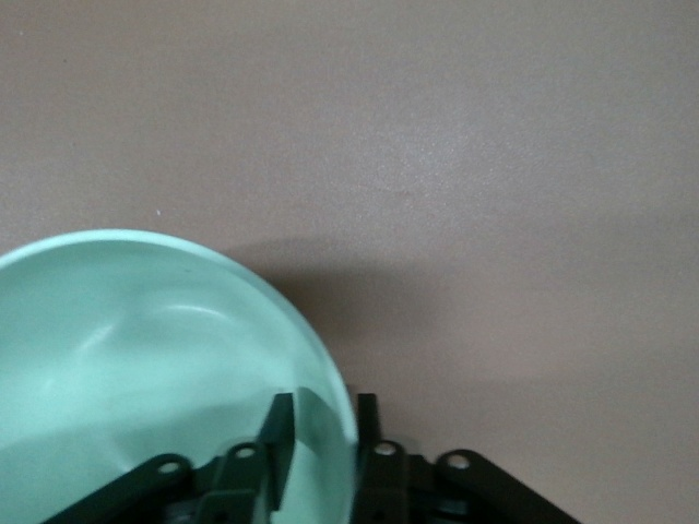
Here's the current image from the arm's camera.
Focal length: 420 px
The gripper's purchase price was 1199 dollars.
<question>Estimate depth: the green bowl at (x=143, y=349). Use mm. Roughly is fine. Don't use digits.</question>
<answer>One hundred sixty-three millimetres.</answer>
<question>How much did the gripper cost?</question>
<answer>1199 dollars</answer>
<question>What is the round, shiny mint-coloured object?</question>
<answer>It is a bowl.</answer>
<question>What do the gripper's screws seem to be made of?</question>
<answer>Metal</answer>
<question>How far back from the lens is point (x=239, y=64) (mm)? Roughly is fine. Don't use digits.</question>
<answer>One hundred fifty-five millimetres.</answer>
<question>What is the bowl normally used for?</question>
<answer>Holding or serving food</answer>
